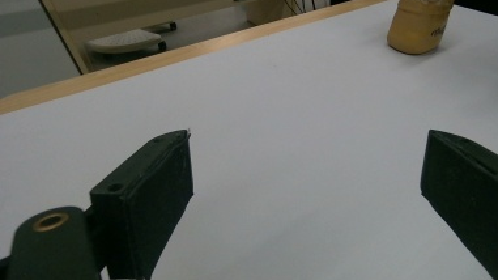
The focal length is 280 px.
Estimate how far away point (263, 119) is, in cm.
32.0
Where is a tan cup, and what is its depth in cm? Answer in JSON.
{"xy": [418, 25], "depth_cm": 39.8}
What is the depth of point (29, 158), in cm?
28.5
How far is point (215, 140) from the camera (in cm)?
29.7
